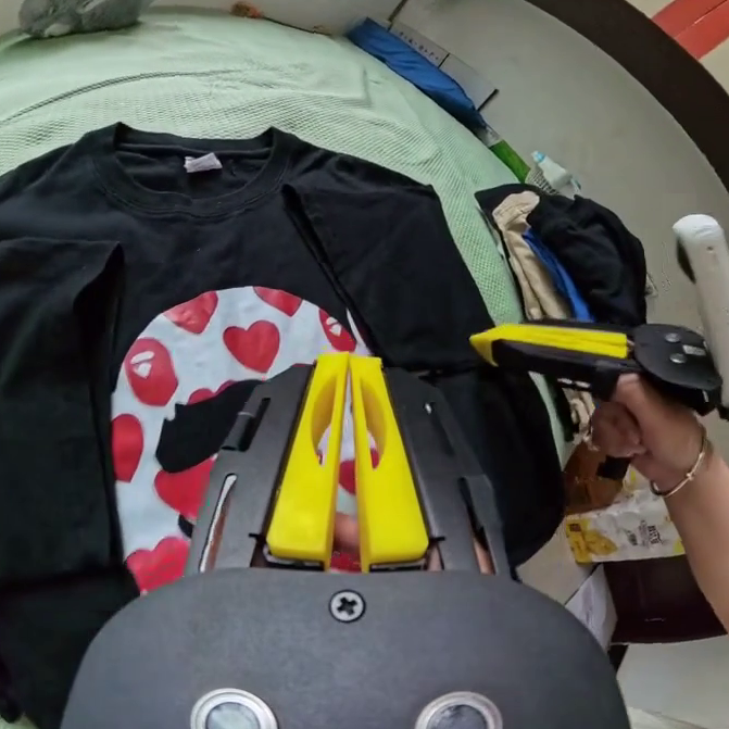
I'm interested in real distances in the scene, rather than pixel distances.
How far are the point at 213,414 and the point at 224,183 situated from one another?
0.758 feet

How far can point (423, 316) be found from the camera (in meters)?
0.300

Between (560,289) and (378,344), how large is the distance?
309mm

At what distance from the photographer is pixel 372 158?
1.341 feet

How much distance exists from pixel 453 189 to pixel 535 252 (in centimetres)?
19.8

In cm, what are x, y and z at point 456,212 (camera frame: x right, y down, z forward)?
(15.3, -25.0, 45.5)

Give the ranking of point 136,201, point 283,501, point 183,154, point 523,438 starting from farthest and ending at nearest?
point 523,438 > point 183,154 > point 136,201 > point 283,501

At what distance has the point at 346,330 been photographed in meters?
0.263

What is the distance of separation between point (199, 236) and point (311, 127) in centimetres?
29.6

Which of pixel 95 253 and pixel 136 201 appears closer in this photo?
pixel 95 253

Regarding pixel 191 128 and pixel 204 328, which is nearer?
pixel 204 328

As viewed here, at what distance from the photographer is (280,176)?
294mm

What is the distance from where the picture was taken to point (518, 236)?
42.2 centimetres

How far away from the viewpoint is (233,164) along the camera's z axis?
0.889ft

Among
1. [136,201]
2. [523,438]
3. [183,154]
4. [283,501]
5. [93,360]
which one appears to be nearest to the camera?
[283,501]

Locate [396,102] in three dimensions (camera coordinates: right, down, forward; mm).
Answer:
(89, -704, 644)

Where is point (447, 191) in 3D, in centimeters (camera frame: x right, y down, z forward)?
(14.6, -30.2, 47.6)

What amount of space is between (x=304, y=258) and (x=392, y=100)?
734 mm

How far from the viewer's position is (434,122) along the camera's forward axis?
709 millimetres

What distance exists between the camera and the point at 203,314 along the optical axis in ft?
0.673

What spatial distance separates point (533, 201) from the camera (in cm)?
40.8

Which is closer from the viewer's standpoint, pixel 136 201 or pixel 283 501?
pixel 283 501

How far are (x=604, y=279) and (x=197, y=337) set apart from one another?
463 mm
